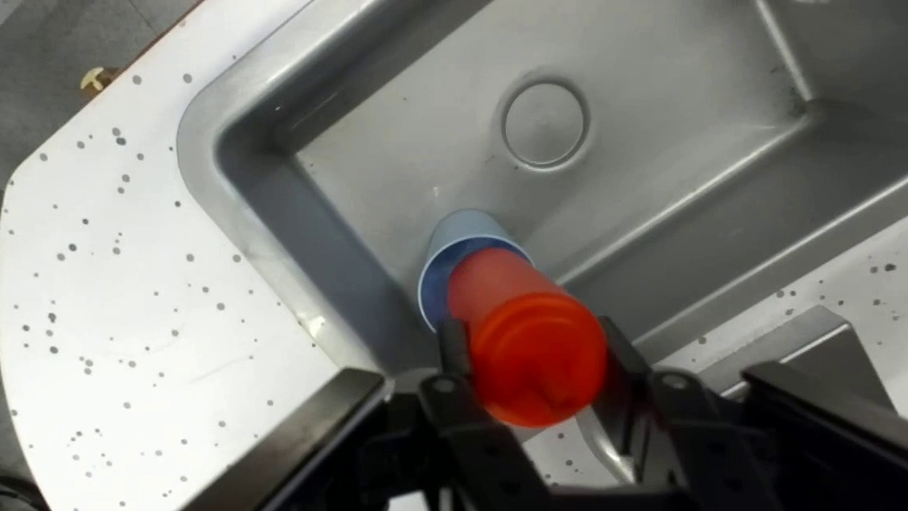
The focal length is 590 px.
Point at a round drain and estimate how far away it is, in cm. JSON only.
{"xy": [543, 121], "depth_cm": 27.3}
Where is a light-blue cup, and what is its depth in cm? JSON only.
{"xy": [468, 232], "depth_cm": 23.5}
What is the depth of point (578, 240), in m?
0.289
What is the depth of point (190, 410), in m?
0.253
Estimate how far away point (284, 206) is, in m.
0.246
